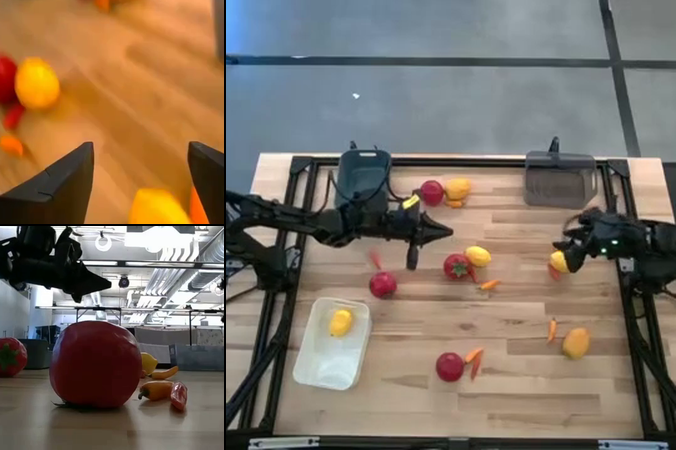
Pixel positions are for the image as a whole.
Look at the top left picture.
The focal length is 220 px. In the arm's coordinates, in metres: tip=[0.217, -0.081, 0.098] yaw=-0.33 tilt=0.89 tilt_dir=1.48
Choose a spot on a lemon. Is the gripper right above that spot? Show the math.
Lemon: at (155, 211)
Spot straight below the gripper: (169, 188)
Error right in the picture: about -0.008 m
Error up in the picture: about -0.023 m
Picture right, in the arm's axes = (cos(yaw), sin(yaw)) = (cos(-0.33), sin(-0.33)) = (0.946, -0.324)
Picture up, in the arm's axes = (-sin(yaw), cos(yaw)) = (0.324, 0.946)
Move = error right * picture right + error up * picture up = -0.008 * (0.946, -0.324) + (-0.023) * (0.324, 0.946) = (-0.015, -0.019) m
New position = tip + move = (0.217, -0.081) + (-0.015, -0.019) = (0.202, -0.100) m
Length of the move = sqrt((-0.015)^2 + (-0.019)^2) = 0.024 m
Lined up (within 0.02 m)? 0.024 >= 0.02, so no
